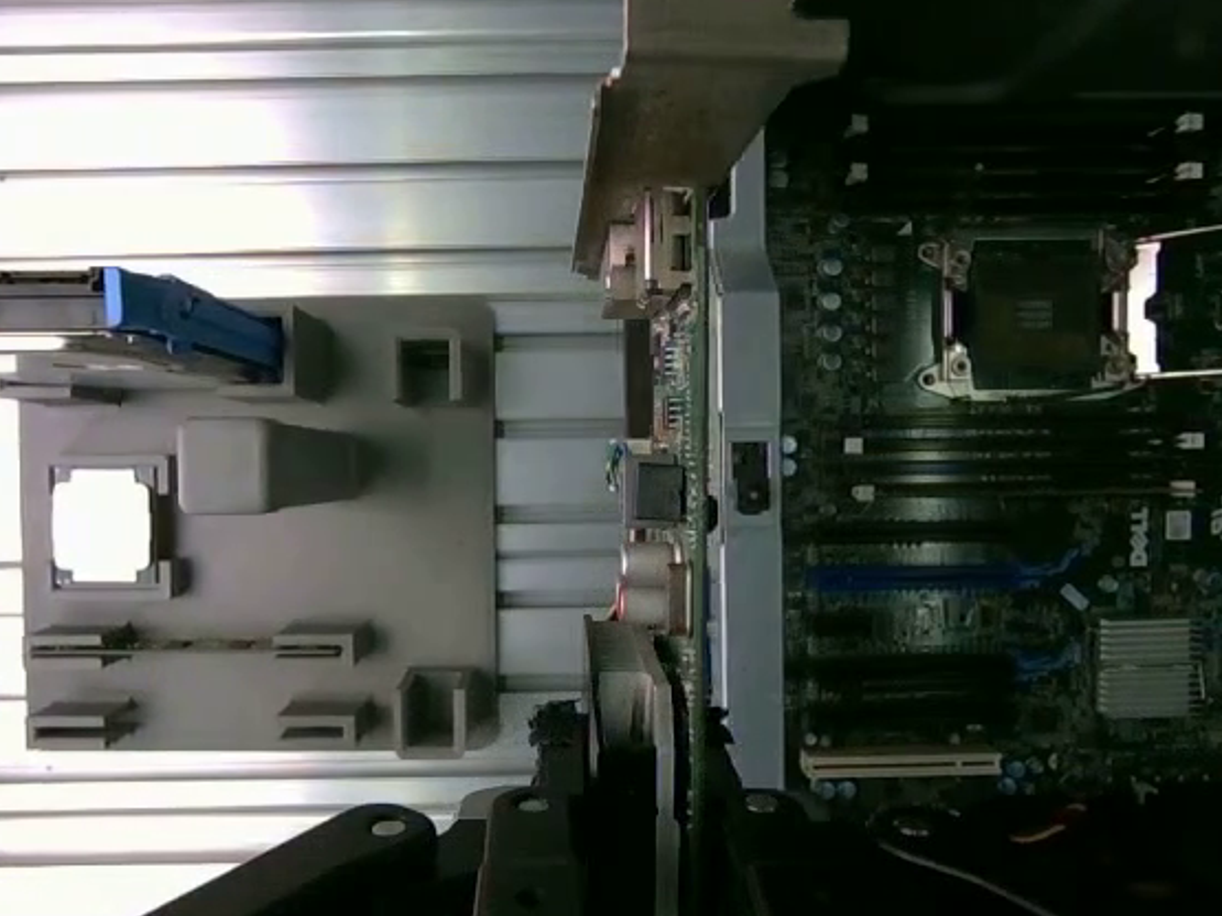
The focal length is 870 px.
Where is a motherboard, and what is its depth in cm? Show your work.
Position in the image: (1035, 296)
Edge pixels: (1027, 108), (1027, 793)
Apparent span = 793 - 108 = 685 px
True span ≈ 30.2 cm
Distance from the camera = focal length · true span / apparent span = 870 · 30.2 / 685 = 38.4 cm
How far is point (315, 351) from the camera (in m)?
0.380
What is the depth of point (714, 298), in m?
0.238
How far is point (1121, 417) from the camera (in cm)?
38.2
